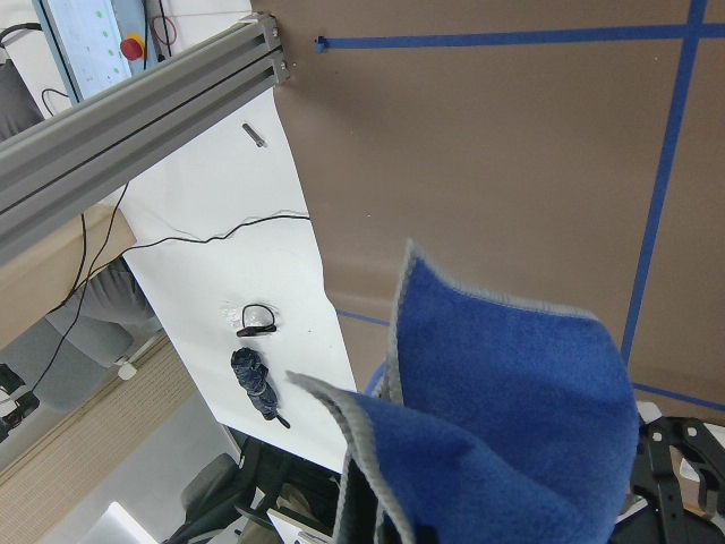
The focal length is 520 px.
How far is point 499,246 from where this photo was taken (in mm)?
581

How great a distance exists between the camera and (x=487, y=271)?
610 mm

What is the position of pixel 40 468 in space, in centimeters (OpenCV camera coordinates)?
(-138.3, 84.7, 222.8)

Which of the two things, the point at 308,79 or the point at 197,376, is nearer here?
the point at 308,79

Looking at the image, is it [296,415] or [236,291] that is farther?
[296,415]

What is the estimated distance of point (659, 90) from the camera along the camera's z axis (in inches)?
16.22

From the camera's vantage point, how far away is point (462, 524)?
0.15 m

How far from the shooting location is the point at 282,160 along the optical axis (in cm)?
80.4

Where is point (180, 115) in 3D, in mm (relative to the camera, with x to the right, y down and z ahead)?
(-157, -133, 449)

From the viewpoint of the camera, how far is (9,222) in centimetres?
34.6

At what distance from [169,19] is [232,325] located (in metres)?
0.67

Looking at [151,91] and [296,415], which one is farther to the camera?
[296,415]

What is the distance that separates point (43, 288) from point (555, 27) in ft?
3.29

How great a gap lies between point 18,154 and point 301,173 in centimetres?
34.4

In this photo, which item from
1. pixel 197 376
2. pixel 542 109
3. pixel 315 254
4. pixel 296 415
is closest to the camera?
pixel 542 109

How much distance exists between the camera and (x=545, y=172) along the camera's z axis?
501 millimetres

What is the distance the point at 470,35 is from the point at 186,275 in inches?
35.06

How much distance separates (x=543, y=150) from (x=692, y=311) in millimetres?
222

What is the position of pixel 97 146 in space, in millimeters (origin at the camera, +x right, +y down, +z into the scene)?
(-198, -92, 390)

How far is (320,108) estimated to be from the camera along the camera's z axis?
57.7cm

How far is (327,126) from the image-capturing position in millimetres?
587

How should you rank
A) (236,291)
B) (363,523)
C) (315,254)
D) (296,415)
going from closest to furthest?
(363,523), (315,254), (236,291), (296,415)

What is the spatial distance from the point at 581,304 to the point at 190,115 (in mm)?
444
